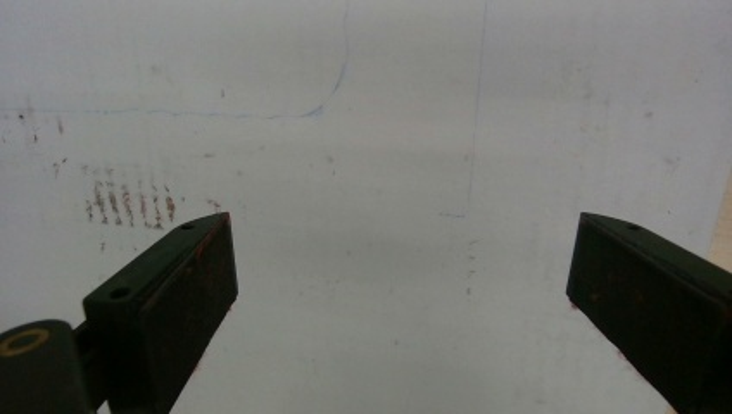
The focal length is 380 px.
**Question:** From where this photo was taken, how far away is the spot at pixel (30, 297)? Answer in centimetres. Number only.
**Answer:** 29.5

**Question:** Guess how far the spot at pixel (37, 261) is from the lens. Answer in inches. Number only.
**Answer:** 11.2

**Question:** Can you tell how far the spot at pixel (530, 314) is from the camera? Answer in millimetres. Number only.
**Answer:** 225

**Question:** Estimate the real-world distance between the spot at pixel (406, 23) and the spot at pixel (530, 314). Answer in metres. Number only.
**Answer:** 0.183

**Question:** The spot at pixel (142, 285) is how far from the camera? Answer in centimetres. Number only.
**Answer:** 6.3

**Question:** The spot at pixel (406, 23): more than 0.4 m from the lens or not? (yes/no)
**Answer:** No

